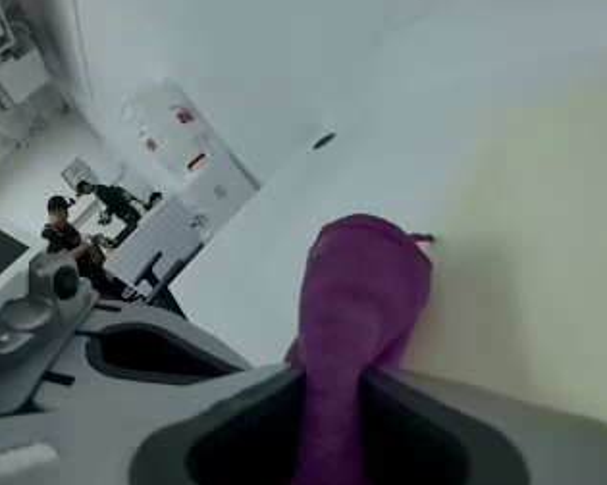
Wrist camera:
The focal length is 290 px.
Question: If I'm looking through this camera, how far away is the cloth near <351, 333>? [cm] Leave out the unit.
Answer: 10.4

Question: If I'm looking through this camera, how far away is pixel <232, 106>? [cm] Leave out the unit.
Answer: 105.7

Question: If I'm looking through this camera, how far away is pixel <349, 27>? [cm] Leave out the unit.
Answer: 51.4

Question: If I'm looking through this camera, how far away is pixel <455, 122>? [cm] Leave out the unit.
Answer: 36.6

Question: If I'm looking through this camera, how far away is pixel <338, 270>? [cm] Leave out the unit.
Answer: 11.6

